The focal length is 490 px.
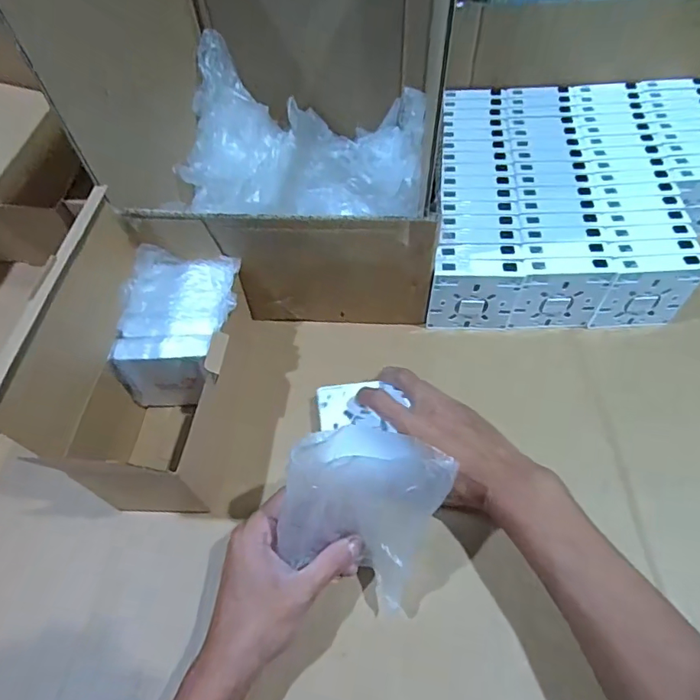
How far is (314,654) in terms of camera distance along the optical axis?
1.232 feet

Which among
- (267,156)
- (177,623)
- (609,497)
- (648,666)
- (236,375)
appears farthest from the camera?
(267,156)

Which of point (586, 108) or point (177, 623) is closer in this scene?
point (177, 623)

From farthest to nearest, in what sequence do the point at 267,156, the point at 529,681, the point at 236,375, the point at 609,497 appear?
the point at 267,156
the point at 236,375
the point at 609,497
the point at 529,681

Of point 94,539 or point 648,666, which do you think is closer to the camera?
point 648,666

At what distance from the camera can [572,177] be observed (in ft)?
1.779

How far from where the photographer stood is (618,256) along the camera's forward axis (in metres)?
0.476

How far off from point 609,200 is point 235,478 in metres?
0.473

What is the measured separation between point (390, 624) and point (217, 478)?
0.192 metres

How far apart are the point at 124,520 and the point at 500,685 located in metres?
0.330

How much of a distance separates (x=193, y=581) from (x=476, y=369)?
0.336 metres

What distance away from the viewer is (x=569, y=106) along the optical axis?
611mm

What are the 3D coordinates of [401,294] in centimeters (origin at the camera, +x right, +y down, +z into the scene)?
(5.3, -5.7, 50.4)

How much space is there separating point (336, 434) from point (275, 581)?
107 mm

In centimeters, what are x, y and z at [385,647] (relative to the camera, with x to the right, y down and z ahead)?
(2.7, 22.6, 37.4)

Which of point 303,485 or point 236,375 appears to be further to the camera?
point 236,375

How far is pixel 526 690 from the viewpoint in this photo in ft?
1.152

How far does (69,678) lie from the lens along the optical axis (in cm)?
37.3

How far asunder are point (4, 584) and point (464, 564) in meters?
0.379

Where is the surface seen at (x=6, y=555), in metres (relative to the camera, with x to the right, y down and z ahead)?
(-0.291, 0.175, 0.417)

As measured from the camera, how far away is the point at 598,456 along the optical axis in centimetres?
44.9

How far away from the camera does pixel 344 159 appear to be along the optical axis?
605mm

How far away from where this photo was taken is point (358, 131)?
2.212ft
